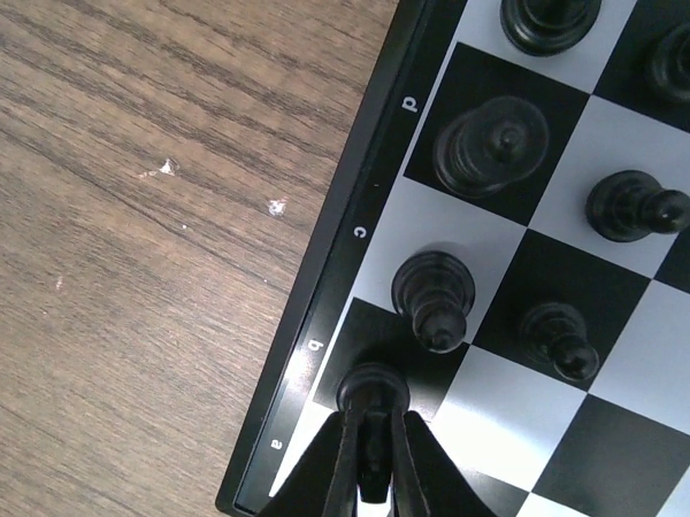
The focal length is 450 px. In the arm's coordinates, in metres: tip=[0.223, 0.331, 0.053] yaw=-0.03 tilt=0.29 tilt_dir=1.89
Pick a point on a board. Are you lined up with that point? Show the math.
Board: at (616, 462)
Going straight down, the gripper lands at: (373, 437)
Gap right in the image ~ 0.061 m
Gap up in the image ~ -0.017 m
Image right, in the arm's axes = (cos(yaw), sin(yaw)) = (cos(-0.03), sin(-0.03)) = (1.000, -0.030)
Image up, in the arm's axes = (-sin(yaw), cos(yaw)) = (0.030, 1.000)
Move = gap right * image right + gap up * image up = 0.061 * (1.000, -0.030) + (-0.017) * (0.030, 1.000) = (0.060, -0.019) m
New position = tip + move = (0.223, 0.331) + (0.060, -0.019) = (0.283, 0.312) m
Distance to move = sqrt(0.060**2 + (-0.019)**2) = 0.063 m
Lined up (within 0.02 m)? 0.063 >= 0.02, so no
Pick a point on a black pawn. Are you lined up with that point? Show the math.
Black pawn: at (629, 206)
Going straight down, the gripper lands at: (373, 437)
Gap right in the image ~ 0.053 m
Gap up in the image ~ 0.049 m
Image right, in the arm's axes = (cos(yaw), sin(yaw)) = (cos(-0.03), sin(-0.03)) = (1.000, -0.030)
Image up, in the arm's axes = (-sin(yaw), cos(yaw)) = (0.030, 1.000)
Move = gap right * image right + gap up * image up = 0.053 * (1.000, -0.030) + 0.049 * (0.030, 1.000) = (0.054, 0.047) m
New position = tip + move = (0.223, 0.331) + (0.054, 0.047) = (0.277, 0.378) m
Distance to move = sqrt(0.054**2 + 0.047**2) = 0.072 m
Lined up (within 0.02 m)? 0.072 >= 0.02, so no
